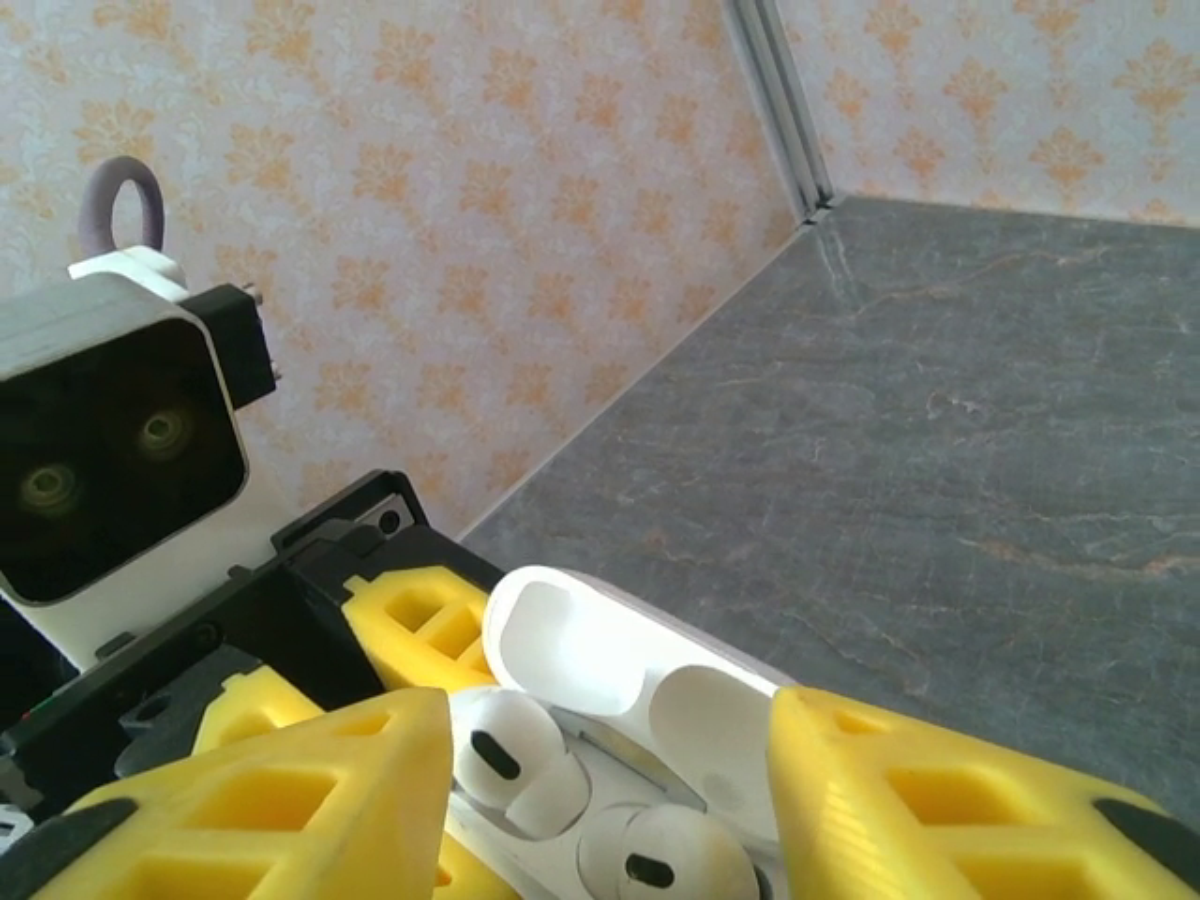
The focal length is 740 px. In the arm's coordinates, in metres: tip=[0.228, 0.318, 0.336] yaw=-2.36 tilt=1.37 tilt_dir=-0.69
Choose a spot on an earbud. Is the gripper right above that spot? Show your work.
Earbud: pixel (640, 852)
Where the gripper would land: (646, 757)
Gap right in the picture ≈ -0.002 m
Gap up in the picture ≈ -0.011 m
Picture right, in the arm's axes = (cos(yaw), sin(yaw)) = (cos(-2.36), sin(-2.36)) = (-0.710, -0.704)
Picture up, in the arm's axes = (-sin(yaw), cos(yaw)) = (0.704, -0.710)
Move = gap right × picture right + gap up × picture up = -0.002 × (-0.710, -0.704) + (-0.011) × (0.704, -0.710) = (-0.006, 0.009) m
New position = tip + move = (0.228, 0.318) + (-0.006, 0.009) = (0.222, 0.327) m
Distance to move = √((-0.006)² + 0.009²) = 0.011 m
Lined up (within 0.02 m)? 0.011 < 0.02, so yes
